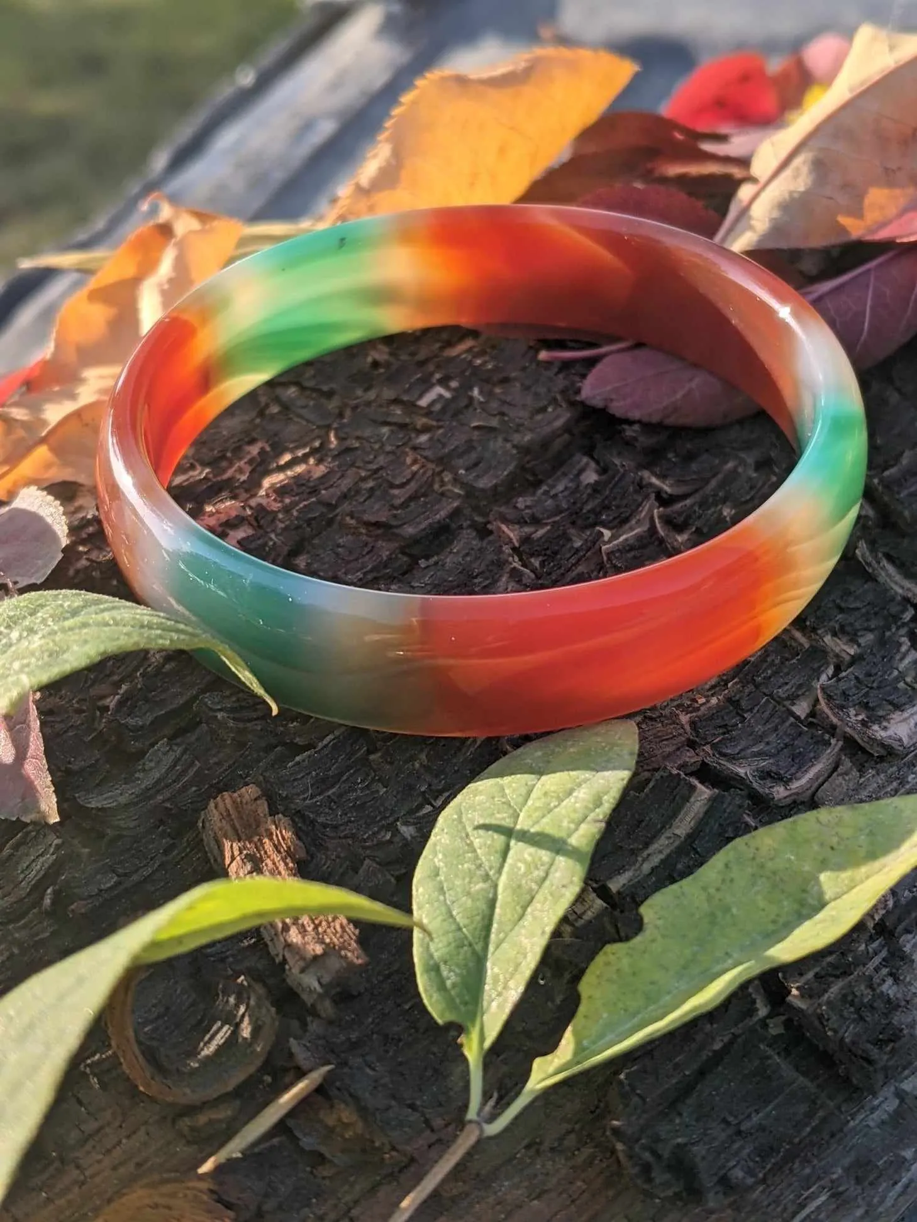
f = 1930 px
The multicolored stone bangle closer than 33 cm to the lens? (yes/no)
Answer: Yes
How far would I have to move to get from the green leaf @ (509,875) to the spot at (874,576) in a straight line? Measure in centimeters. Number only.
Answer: 5.7
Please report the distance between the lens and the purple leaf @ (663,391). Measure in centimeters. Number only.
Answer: 21.1
